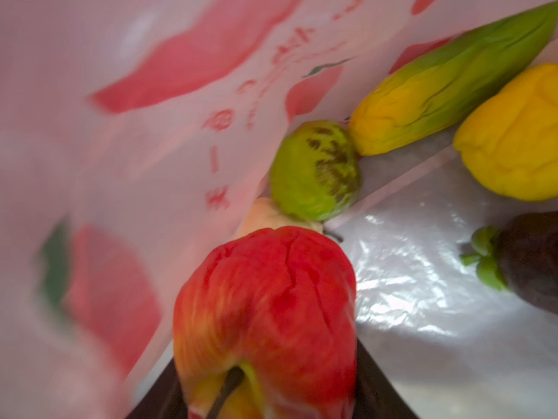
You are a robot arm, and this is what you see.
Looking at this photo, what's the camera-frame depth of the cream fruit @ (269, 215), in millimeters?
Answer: Around 206 mm
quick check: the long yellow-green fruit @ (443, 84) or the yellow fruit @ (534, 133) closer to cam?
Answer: The yellow fruit
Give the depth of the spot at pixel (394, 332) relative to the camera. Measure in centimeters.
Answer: Around 20.7 cm
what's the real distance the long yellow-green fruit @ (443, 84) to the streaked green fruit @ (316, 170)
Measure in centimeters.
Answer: Around 9.4 cm
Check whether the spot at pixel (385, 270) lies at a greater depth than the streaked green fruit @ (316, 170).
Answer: Yes
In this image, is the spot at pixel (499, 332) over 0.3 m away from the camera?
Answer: No
